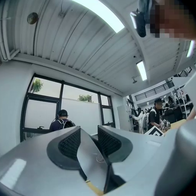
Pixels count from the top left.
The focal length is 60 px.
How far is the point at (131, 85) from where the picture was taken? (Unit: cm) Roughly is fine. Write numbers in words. three hundred twelve centimetres
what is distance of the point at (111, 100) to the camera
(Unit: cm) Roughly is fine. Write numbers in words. three hundred twenty-six centimetres
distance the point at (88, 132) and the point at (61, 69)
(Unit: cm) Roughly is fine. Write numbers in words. two hundred ten centimetres
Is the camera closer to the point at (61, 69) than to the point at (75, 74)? yep
